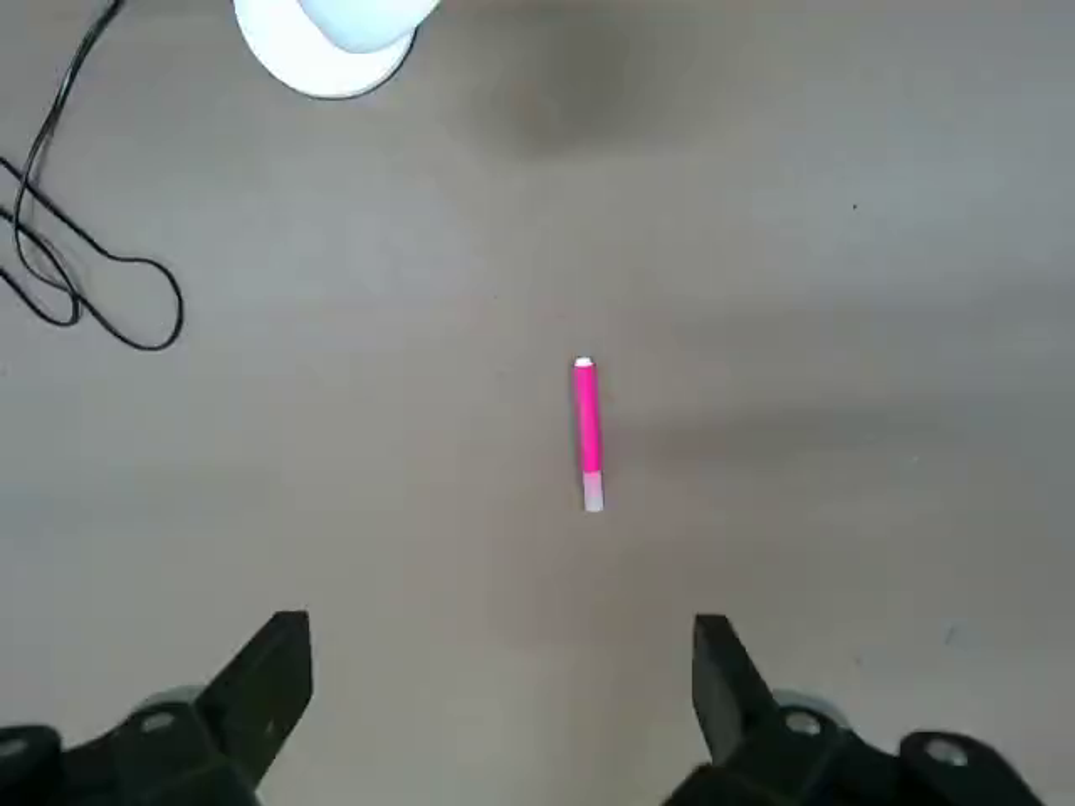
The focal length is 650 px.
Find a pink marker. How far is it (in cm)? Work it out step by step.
Pixel: (588, 412)
Opposite edges: (584, 358), (594, 510)
Size in the image = sqrt((594 - 584)^2 + (510 - 358)^2) = 152 px
Real size: about 13.3 cm
Depth = focal length * real size / size in the image = 650 * 13.3 / 152 = 56.9 cm
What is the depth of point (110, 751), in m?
0.092
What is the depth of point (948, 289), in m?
0.536
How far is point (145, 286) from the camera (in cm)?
54.4
